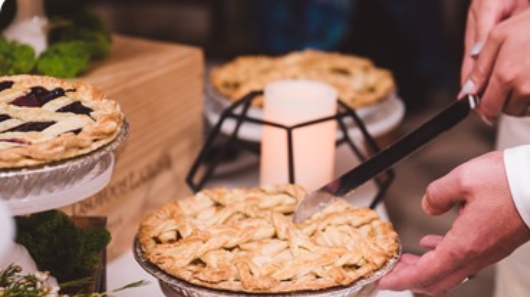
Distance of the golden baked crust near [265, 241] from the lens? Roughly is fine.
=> Its depth is about 1.3 meters.
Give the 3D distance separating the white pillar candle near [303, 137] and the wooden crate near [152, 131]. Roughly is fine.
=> About 0.2 meters.
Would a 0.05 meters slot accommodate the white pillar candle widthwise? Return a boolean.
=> False
